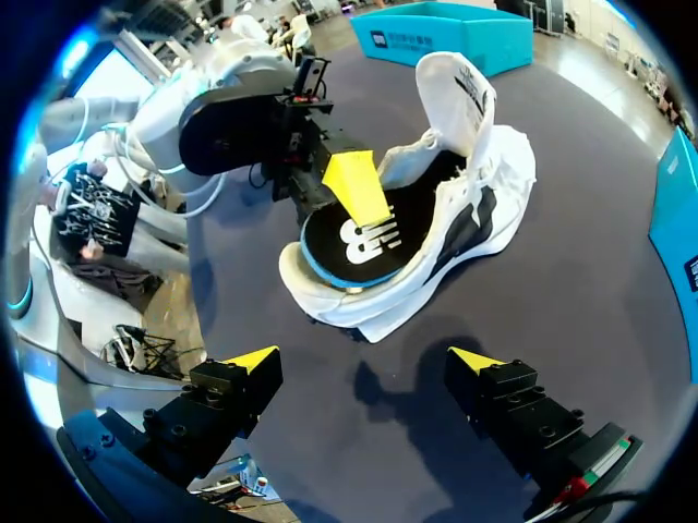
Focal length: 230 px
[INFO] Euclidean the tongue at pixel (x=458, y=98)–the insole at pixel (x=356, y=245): 12.2 centimeters
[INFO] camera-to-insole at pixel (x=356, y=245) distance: 14.9 centimeters
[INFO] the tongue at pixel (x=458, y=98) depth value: 10.8 centimeters
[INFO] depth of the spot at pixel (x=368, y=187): 11.7 centimeters
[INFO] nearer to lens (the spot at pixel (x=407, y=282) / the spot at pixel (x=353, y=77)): the spot at pixel (x=407, y=282)
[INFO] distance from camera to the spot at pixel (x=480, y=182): 13.8 centimeters
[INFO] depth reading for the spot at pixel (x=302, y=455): 19.5 centimeters
